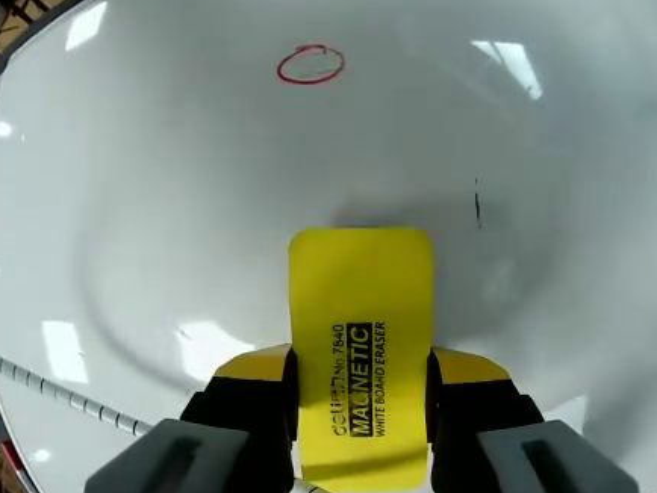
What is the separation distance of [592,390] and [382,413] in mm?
142

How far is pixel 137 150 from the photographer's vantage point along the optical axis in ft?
0.491

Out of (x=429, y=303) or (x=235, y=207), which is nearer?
(x=429, y=303)

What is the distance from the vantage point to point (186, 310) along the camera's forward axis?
144 millimetres

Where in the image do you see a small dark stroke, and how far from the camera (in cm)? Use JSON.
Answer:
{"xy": [477, 201], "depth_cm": 13.5}

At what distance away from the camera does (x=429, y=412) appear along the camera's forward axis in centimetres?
8.6

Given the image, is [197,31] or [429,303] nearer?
[429,303]

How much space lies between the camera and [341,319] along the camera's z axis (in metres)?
0.095

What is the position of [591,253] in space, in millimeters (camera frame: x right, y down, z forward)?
(139, 8, 129)

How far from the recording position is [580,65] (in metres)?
0.131

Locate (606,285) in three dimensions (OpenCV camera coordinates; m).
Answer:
(0.152, 0.027, 0.127)

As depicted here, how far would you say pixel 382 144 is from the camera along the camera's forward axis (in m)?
0.139

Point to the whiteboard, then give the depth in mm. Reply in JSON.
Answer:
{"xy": [173, 177], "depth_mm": 147}

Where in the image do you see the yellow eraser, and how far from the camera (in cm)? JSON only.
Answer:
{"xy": [361, 297], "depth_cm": 9.6}

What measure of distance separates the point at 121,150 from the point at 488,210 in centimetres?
19.9

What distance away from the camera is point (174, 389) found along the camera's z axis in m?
0.143

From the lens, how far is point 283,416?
0.239 feet

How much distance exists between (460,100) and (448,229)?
66 mm

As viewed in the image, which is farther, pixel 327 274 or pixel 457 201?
pixel 457 201

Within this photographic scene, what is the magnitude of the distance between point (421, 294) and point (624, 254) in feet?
0.474
